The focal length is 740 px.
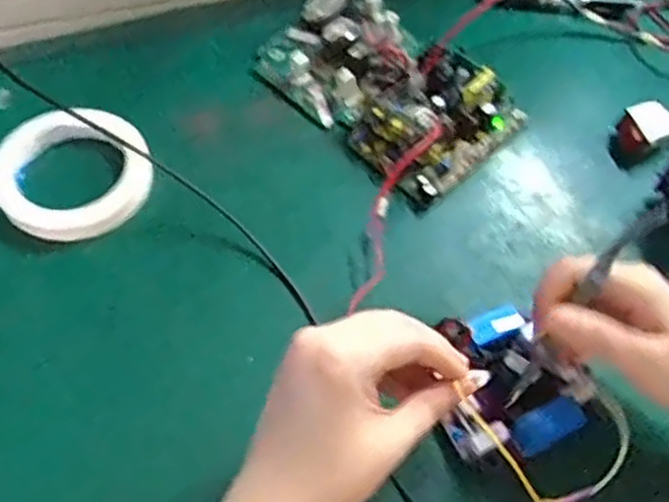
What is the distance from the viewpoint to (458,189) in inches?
21.39

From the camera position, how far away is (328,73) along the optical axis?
0.59 meters

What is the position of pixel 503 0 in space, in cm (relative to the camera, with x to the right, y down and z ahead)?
(14.8, -21.7, 62.7)

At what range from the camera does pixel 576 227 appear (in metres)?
0.53

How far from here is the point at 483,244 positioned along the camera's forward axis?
1.720 feet

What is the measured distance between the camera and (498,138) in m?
0.56

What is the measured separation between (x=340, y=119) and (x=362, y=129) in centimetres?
2.1

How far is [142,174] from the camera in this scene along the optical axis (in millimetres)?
522

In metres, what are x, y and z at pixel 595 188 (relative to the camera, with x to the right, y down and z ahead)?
(0.200, -0.048, 0.553)

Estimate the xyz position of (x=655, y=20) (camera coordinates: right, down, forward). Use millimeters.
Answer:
(289, -207, 642)

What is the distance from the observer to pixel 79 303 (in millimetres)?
514

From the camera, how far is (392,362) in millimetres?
348

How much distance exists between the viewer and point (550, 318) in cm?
38.8

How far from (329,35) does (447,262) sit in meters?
0.21

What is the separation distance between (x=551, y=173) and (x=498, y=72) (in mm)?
89
